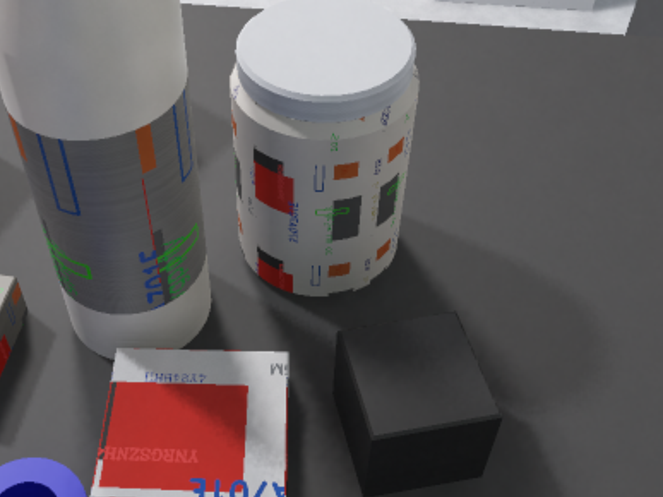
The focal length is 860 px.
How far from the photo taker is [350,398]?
37.7cm

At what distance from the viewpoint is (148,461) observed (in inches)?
14.55

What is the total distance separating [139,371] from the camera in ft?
1.311

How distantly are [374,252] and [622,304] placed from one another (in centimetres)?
13.2

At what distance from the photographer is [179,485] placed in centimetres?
36.3

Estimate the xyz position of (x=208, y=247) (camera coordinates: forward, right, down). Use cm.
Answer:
(48.0, -7.0, 0.0)

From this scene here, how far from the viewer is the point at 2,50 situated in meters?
0.291

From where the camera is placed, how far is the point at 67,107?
0.302 meters

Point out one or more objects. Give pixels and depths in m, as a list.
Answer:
- jar [322,141]: 0.371 m

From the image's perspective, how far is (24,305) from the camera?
438 mm

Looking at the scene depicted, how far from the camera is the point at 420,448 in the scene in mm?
362

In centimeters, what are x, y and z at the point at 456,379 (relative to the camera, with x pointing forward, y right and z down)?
(36.7, 5.1, 5.4)
